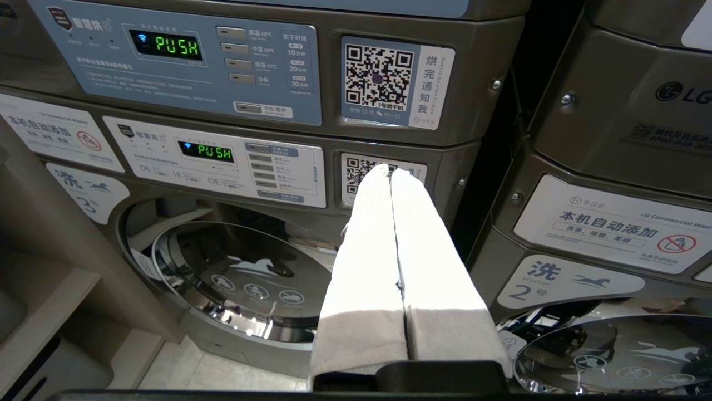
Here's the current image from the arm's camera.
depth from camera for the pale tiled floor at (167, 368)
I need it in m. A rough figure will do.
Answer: 1.16
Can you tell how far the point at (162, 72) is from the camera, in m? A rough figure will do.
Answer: 0.36
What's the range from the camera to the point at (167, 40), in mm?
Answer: 335
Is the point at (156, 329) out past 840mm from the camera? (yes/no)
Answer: yes
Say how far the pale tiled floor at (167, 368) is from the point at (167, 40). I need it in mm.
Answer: 1151
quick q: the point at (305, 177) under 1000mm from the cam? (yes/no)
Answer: yes
